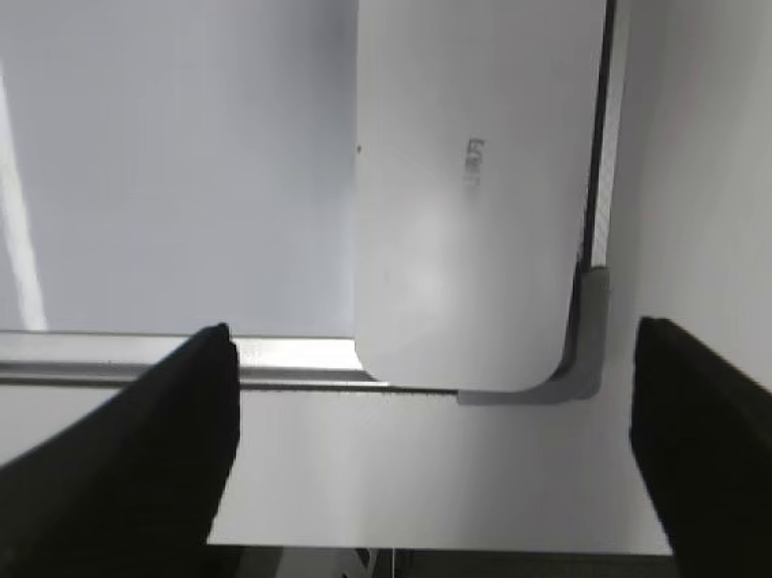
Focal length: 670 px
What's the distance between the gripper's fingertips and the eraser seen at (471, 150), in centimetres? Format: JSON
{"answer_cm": 7.5}

